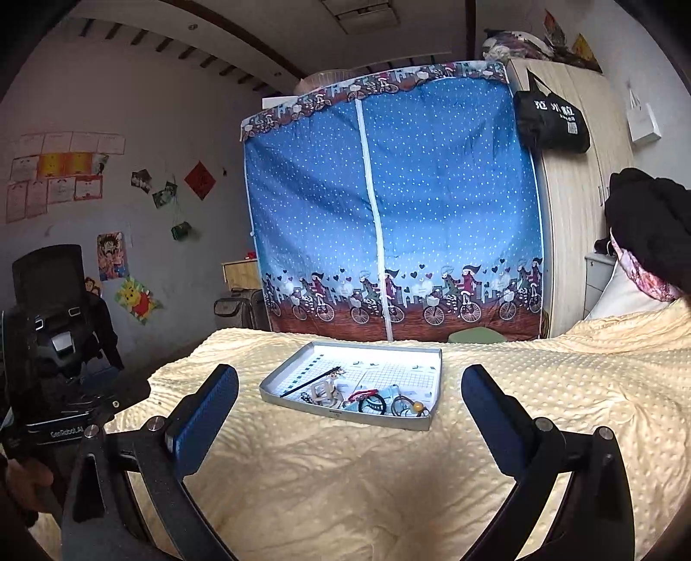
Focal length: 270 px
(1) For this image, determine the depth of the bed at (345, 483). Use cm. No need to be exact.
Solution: 29 cm
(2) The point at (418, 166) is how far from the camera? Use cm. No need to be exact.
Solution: 107 cm
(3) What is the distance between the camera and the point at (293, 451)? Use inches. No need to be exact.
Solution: 14 in
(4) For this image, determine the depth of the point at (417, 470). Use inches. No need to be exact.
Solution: 12 in
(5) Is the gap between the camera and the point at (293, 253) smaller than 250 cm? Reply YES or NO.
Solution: YES
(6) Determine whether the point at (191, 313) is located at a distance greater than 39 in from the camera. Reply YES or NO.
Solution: YES
